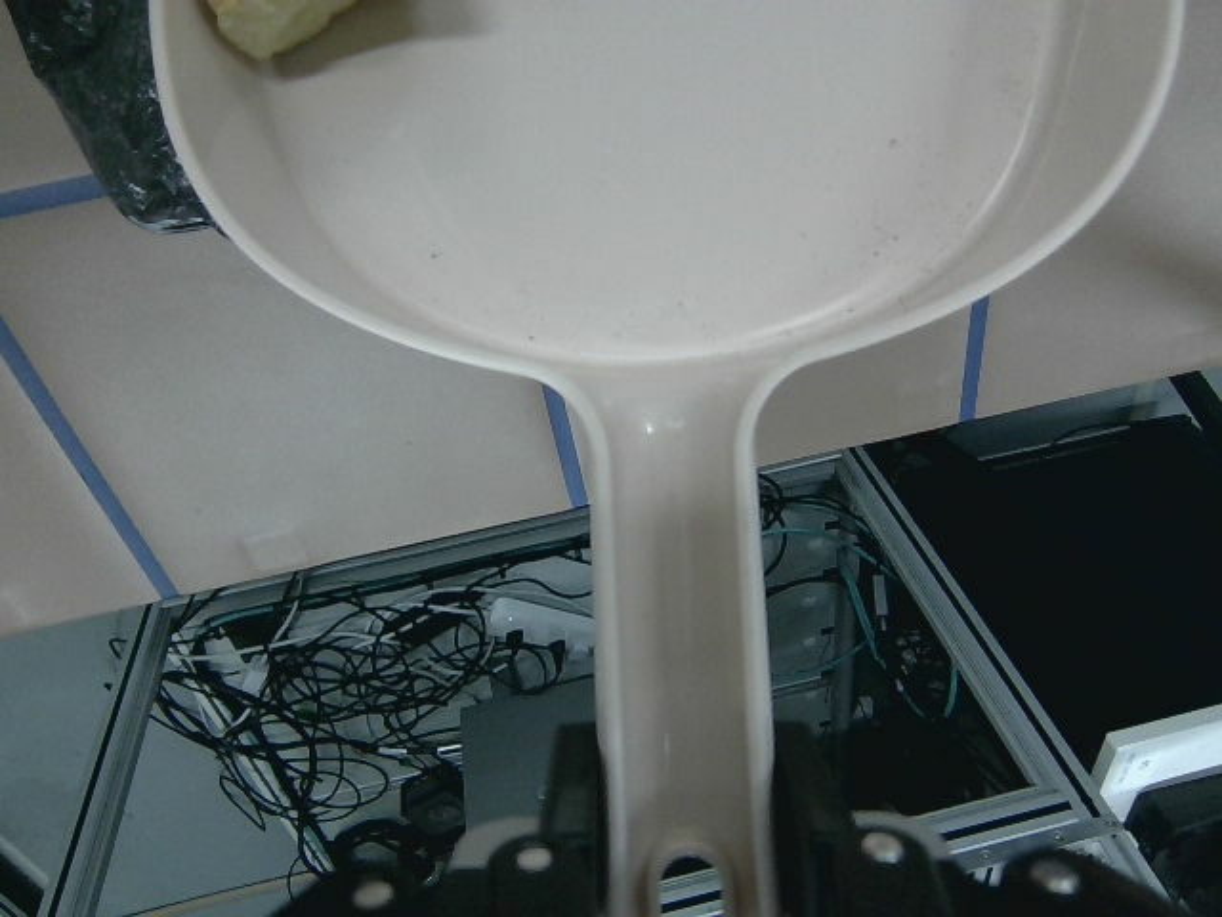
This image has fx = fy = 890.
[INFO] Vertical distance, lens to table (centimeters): 43.0
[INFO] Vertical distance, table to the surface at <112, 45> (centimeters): 10.8
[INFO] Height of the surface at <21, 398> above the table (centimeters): 0.0
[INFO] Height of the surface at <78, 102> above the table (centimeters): 11.1
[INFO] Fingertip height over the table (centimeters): 33.7
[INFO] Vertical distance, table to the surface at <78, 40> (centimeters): 10.8
